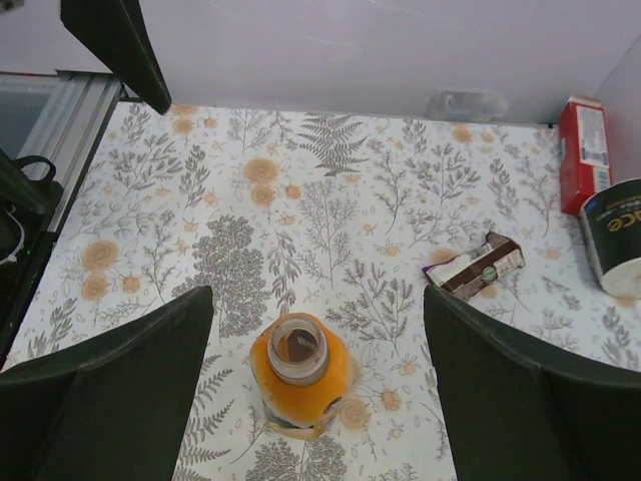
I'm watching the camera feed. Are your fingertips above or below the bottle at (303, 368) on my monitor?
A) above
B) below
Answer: A
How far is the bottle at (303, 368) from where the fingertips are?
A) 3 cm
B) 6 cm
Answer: B
